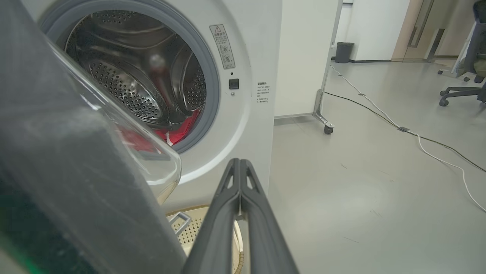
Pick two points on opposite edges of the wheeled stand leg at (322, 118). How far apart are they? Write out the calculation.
Actual size ≈ 24.1 cm
Opposite edges: (316, 97), (327, 134)
Apparent size = √((327 − 316)² + (134 − 97)²) = 39 px
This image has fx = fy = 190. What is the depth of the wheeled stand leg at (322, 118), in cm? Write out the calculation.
Distance from the camera = focal length × actual size ÷ apparent size = 190 × 24.1 ÷ 39 = 117.4 cm
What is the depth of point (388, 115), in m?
1.34
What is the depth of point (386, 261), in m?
0.51
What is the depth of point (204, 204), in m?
0.54
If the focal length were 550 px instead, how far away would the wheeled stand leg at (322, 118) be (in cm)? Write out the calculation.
Distance from the camera = focal length × actual size ÷ apparent size = 550 × 24.1 ÷ 39 = 339.9 cm
